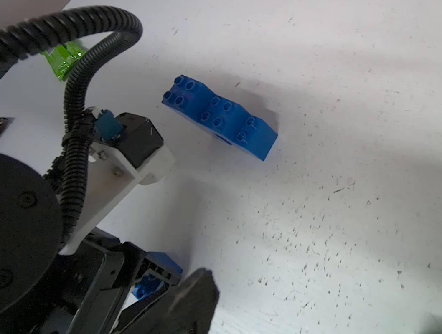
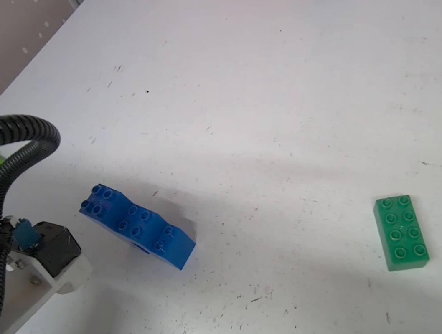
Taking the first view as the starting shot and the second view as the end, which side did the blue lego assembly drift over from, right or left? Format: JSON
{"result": "right"}

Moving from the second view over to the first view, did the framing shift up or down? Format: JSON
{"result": "down"}

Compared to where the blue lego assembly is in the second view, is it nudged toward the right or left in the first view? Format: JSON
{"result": "right"}

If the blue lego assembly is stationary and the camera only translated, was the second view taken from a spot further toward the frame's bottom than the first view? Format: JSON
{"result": "no"}

